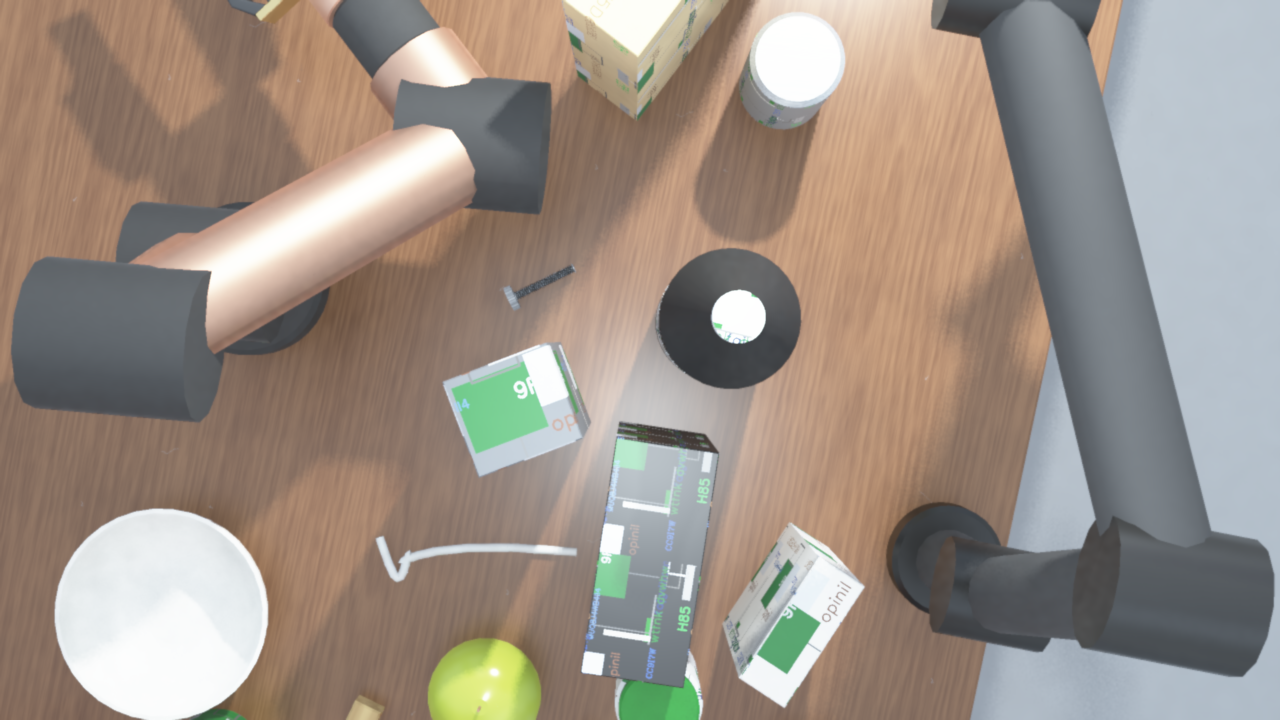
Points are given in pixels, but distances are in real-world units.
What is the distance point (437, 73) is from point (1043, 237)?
1.465 feet

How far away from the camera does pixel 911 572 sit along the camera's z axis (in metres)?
1.187

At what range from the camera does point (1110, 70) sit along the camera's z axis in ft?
6.241

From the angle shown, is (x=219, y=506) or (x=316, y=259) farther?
(x=219, y=506)

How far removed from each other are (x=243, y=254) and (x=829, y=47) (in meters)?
0.429

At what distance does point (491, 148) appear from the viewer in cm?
101.1

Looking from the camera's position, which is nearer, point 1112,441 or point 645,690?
point 1112,441

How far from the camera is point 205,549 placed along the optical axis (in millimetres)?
1212

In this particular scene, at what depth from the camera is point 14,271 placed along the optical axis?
1.217 meters

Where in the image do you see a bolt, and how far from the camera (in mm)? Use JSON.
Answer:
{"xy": [535, 286], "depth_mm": 1207}

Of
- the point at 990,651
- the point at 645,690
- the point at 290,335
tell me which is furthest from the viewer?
the point at 990,651

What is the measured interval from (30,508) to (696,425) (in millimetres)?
516

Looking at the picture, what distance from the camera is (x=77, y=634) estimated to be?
119.0cm

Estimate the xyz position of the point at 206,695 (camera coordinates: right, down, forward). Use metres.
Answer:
(-0.326, 0.252, 1.191)

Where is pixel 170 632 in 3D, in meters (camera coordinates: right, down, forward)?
(-0.360, 0.209, 1.217)

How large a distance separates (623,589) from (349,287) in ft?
1.172

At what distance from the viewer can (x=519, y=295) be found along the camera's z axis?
3.958ft

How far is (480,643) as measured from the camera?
117.4cm

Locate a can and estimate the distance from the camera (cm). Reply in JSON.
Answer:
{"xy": [791, 70], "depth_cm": 109.5}
